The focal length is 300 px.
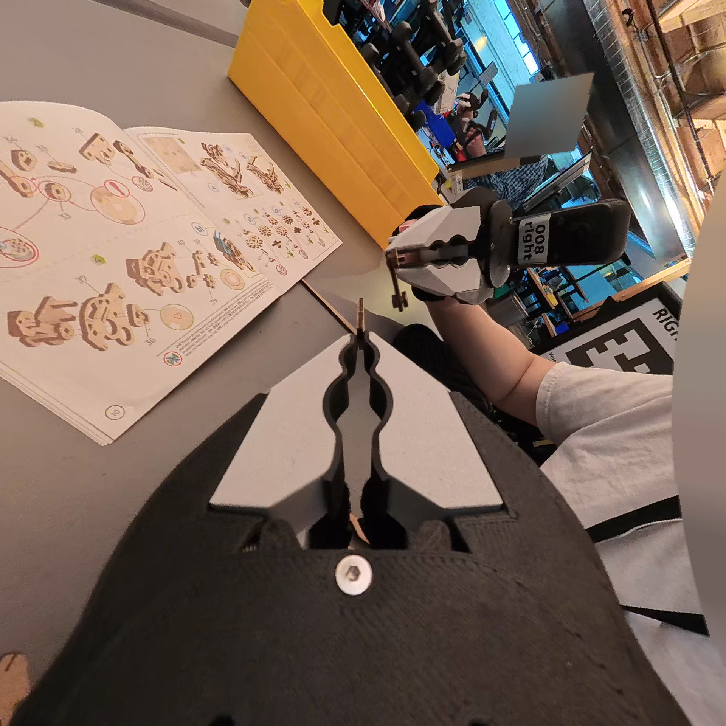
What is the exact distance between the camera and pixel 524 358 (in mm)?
433

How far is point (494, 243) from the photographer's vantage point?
0.26 m

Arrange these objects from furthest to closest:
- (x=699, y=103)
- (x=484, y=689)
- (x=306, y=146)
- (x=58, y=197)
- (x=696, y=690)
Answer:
1. (x=699, y=103)
2. (x=306, y=146)
3. (x=696, y=690)
4. (x=58, y=197)
5. (x=484, y=689)

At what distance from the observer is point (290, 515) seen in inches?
2.61

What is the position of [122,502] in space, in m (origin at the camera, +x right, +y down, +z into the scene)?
(-0.093, 0.054, 0.117)

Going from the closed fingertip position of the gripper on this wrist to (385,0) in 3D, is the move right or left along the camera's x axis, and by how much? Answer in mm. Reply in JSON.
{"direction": "right", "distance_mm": 310}

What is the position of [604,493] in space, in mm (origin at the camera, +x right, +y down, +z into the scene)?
(247, 133, 312)

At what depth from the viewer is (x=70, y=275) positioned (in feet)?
0.44

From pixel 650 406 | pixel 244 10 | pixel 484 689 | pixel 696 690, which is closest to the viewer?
pixel 484 689

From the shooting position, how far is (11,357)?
11.2cm

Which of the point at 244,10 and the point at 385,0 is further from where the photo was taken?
the point at 385,0

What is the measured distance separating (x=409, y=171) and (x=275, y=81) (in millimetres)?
173

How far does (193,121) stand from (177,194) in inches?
4.73

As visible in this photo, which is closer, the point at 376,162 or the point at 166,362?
the point at 166,362

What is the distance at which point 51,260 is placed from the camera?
5.14 inches

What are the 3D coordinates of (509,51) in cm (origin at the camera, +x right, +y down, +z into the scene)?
(221.8, -471.8, 461.0)

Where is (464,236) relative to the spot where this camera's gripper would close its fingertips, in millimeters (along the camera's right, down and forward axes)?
(77, -82, 78)

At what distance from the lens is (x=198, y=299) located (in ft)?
0.55

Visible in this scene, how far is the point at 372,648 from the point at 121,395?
140 mm

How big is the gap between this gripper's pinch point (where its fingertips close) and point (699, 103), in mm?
6847

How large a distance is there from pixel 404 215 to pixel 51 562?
42.8cm

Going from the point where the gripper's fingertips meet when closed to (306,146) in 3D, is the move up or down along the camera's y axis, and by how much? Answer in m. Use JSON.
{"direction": "up", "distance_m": 0.249}

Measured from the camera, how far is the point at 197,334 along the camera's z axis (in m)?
0.16

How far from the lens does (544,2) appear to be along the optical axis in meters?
4.17

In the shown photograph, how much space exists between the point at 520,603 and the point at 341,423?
0.18m

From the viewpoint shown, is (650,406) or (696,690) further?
(650,406)

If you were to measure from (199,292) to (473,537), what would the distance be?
17.5 cm
